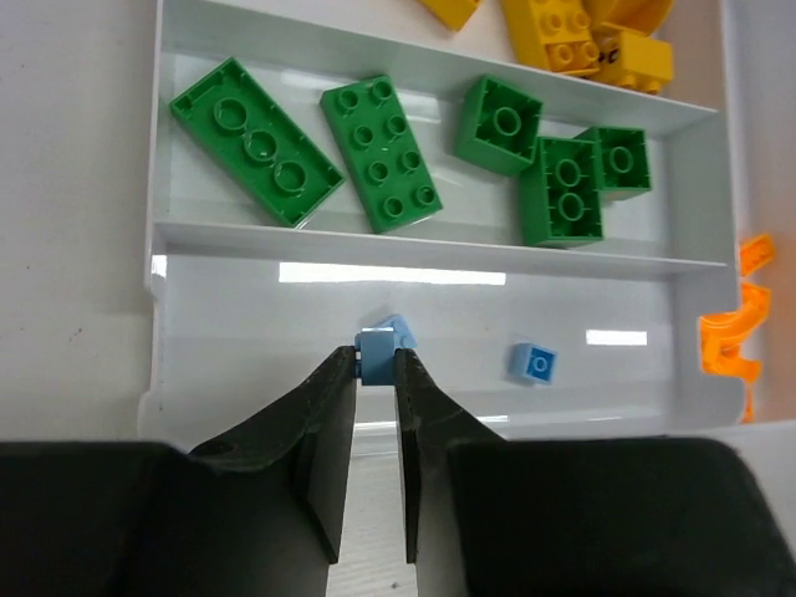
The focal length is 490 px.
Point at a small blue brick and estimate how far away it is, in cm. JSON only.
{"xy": [531, 361], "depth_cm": 22.2}
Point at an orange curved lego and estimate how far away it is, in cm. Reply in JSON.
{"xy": [759, 251], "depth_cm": 28.5}
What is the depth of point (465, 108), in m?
0.220
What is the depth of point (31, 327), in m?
0.169
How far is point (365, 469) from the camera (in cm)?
20.6
